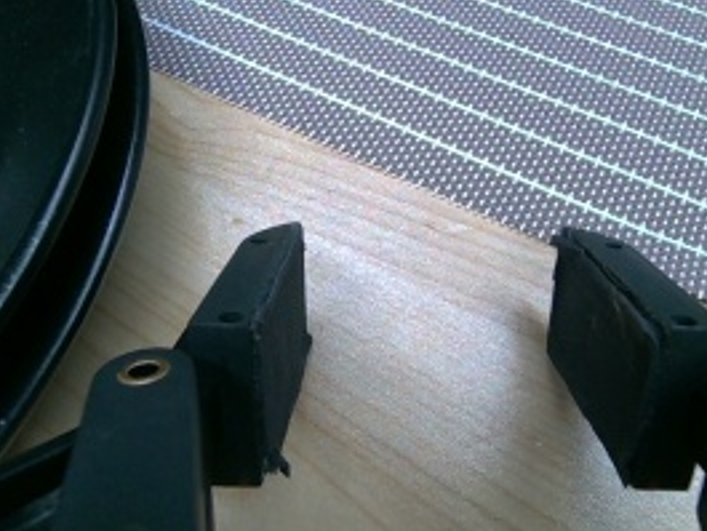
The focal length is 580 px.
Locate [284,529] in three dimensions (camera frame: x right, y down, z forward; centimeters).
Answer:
(-1.1, 4.3, 9.5)

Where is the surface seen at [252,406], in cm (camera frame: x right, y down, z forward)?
(-1.2, 1.7, 7.0)

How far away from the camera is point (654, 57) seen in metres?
0.14

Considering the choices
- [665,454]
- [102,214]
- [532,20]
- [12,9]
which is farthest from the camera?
[532,20]

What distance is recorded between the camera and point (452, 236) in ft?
0.39

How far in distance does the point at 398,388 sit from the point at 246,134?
68 mm

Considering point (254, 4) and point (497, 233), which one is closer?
point (497, 233)

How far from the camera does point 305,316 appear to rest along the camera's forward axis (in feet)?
0.36

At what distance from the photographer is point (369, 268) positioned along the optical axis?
0.12m

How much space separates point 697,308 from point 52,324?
8.5 cm

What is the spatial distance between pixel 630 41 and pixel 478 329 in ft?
0.30

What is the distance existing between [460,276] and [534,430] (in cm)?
3.2

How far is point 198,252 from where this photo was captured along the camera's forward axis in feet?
0.40

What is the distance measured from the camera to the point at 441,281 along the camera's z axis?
0.377 feet

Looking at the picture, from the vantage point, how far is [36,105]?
0.336ft

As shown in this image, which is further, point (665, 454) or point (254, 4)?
point (254, 4)

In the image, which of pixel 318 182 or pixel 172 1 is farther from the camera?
pixel 172 1

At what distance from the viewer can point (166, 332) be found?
0.11 metres

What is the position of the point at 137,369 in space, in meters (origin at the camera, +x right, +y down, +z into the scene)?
(-0.024, 0.012, 0.067)

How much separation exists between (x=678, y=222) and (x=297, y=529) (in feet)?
0.32

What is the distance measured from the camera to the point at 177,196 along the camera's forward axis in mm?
127

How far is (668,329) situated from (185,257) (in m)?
0.09

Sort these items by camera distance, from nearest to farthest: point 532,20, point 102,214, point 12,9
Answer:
point 102,214 < point 12,9 < point 532,20
